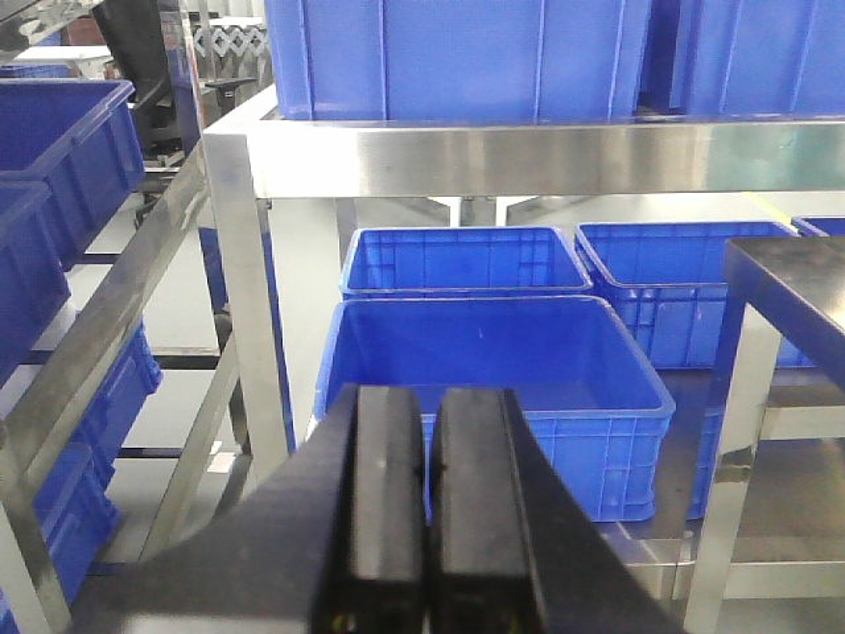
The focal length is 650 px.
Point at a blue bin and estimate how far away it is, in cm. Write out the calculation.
Position in the image: (468, 60)
Edge pixels: (273, 61), (641, 61)
Size in the image = 641 - 273 = 368 px
Actual size ≈ 32.0 cm
Depth = focal length * actual size / size in the image = 650 * 32.0 / 368 = 56.5 cm
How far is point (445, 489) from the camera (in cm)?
8.5
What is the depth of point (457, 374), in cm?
105.8
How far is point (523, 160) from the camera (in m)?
0.551
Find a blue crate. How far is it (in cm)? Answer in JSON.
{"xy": [468, 336], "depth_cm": 103.5}
